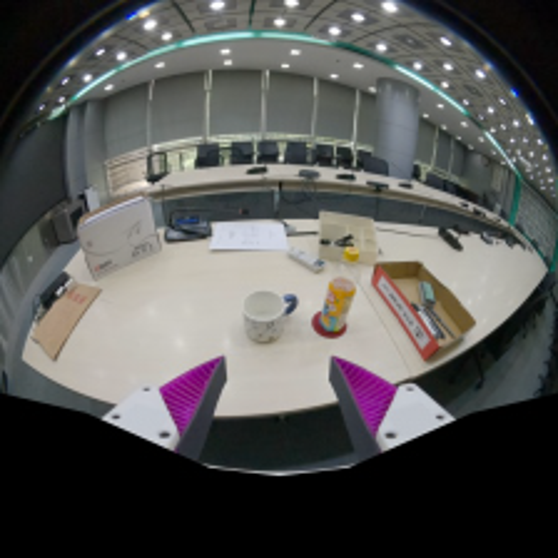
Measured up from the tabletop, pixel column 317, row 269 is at 15 millimetres.
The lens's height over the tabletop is 411 millimetres.
